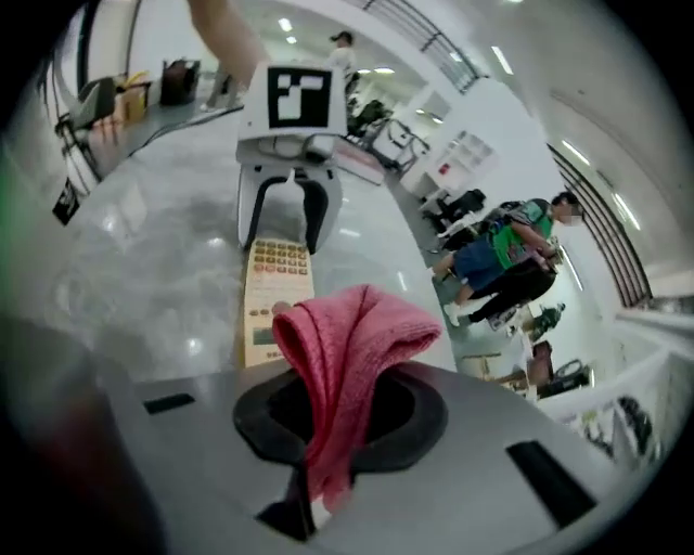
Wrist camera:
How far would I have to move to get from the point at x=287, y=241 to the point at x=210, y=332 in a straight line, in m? ~0.133 metres
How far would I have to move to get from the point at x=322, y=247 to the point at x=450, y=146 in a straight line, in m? ~4.207 metres
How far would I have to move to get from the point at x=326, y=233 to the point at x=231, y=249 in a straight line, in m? ~0.118 metres
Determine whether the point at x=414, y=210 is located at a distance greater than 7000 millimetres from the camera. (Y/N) N
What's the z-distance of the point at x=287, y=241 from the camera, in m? It's roughly 0.198 metres from the lens.
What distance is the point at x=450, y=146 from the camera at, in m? That's 2.659 metres.
